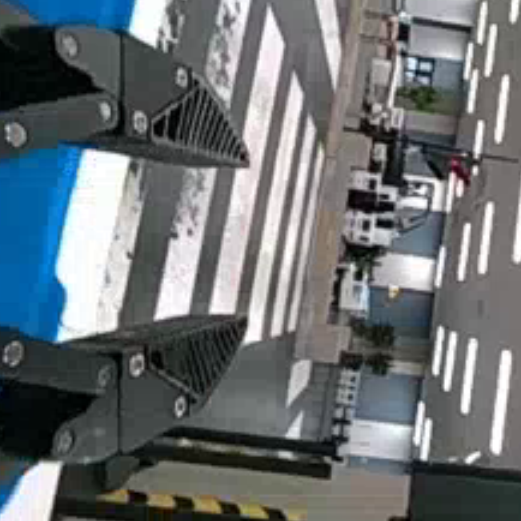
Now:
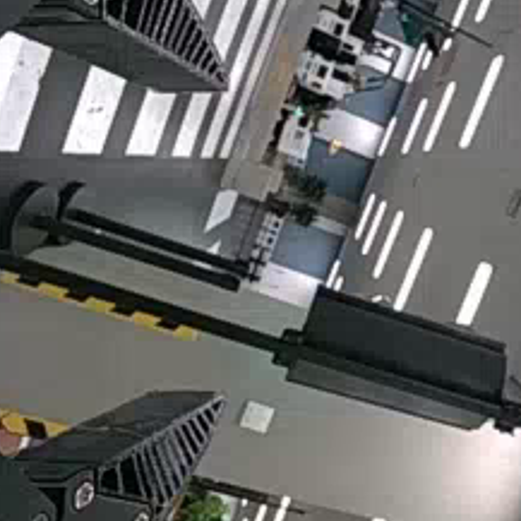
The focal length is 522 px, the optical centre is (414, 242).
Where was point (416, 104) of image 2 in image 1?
[460, 230]
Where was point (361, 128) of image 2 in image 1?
[414, 265]
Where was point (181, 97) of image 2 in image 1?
[244, 287]
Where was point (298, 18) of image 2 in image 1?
[334, 186]
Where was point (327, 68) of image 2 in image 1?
[370, 221]
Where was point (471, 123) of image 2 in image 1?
[519, 236]
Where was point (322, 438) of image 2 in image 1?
out of view
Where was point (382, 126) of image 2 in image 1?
[433, 258]
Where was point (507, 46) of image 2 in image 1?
out of view
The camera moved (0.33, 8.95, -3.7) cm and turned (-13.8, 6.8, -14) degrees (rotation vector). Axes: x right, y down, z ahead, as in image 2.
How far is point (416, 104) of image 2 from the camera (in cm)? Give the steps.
Match in image 1: (460, 230)
Lens distortion: small
Corrected for the turn = (460, 230) rotated by (13.8, -6.8, 14) degrees = (416, 107)
Disparity in y = 107 − 104 = 3 px, too small to triangulate
Depth by eye ≈ 1030.8 cm
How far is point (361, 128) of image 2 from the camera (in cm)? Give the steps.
Match in image 1: (414, 265)
Lens distortion: small
Corrected for the turn = (414, 265) rotated by (13.8, -6.8, 14) degrees = (361, 130)
Disparity in y = 130 − 128 = 2 px, too small to triangulate
Depth by eye ≈ 1076.5 cm
